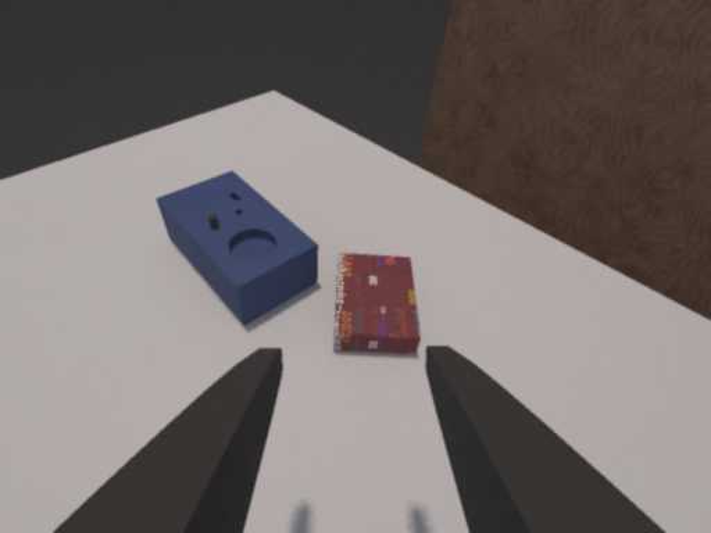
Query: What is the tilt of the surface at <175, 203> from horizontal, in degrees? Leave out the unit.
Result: 0
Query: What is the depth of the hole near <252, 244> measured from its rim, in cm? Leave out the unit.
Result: 0.7
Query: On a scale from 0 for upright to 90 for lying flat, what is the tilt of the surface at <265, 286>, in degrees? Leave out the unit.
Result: 0
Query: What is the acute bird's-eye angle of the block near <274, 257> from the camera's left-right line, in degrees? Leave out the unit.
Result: 47
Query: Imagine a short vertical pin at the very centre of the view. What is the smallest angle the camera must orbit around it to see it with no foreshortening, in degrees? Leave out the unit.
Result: 46
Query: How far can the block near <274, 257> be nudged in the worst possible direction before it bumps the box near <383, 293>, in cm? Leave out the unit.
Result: 1.2
